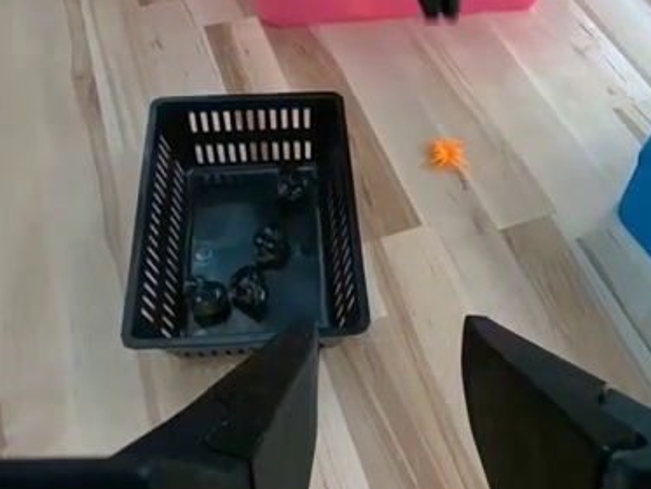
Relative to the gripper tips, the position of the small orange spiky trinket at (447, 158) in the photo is higher.
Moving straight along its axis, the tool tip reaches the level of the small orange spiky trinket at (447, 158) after 28.6 centimetres.
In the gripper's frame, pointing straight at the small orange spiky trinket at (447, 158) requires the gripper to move down.
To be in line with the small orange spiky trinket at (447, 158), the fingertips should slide 5.9 centimetres to the right.
